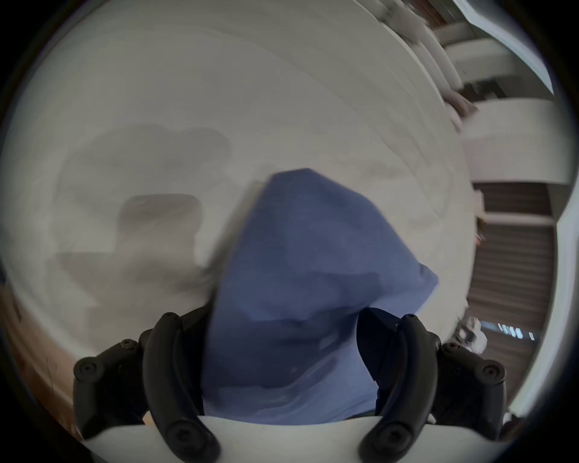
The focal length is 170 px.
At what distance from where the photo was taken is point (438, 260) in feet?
0.904

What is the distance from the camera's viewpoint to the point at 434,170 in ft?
0.835
